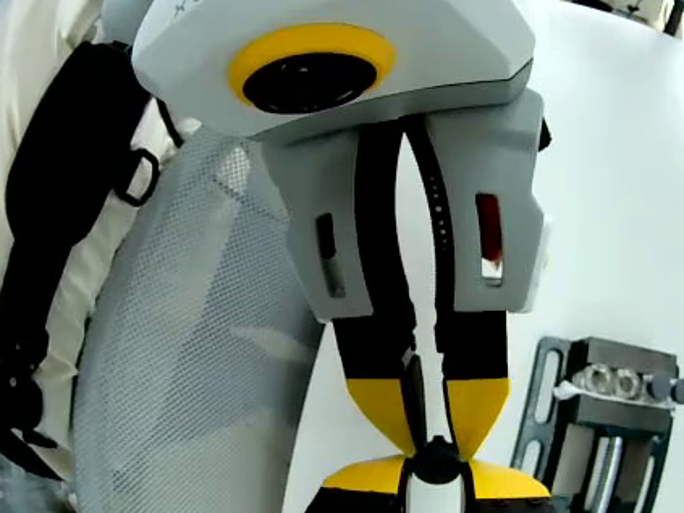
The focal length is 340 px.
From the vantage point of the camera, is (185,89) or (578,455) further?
(578,455)

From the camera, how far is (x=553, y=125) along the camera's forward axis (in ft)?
1.03

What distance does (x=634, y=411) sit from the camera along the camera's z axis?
0.491 feet

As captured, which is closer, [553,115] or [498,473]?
[498,473]

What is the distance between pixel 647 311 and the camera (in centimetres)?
20.7

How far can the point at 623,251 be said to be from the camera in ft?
0.77

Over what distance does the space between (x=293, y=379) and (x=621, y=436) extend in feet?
0.97

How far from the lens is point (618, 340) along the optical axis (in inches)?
8.19

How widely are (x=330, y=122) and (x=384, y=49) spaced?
4.2 cm

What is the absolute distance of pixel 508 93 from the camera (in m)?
0.07

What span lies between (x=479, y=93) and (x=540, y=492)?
0.10 metres

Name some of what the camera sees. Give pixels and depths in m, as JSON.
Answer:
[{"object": "vise", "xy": [605, 442], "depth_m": 0.160}, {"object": "small dark rubber stopper", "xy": [435, 453], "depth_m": 0.104}]

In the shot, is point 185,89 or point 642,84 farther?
point 642,84

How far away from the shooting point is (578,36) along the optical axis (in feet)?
1.25

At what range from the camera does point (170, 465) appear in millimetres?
229

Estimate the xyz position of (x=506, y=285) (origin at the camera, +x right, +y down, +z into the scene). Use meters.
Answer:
(0.045, 0.008, 0.087)

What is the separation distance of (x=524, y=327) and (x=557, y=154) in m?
0.19

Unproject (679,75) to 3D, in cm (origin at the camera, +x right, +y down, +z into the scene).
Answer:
(51.5, -33.8, 29.8)
